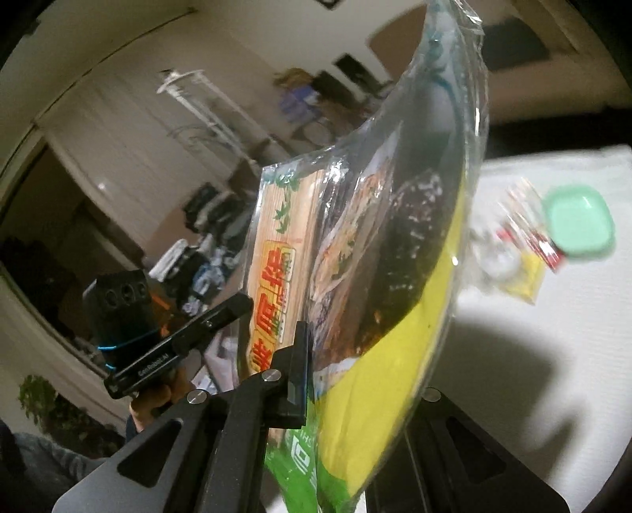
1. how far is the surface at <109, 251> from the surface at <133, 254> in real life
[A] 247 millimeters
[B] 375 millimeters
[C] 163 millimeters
B
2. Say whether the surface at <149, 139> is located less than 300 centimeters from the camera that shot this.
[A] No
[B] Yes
B
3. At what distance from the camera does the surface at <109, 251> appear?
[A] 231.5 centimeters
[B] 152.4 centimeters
A
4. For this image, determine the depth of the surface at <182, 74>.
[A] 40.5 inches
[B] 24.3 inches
A
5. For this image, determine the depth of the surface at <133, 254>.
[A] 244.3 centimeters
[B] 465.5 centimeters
A
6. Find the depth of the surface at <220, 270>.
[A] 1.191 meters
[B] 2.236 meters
A
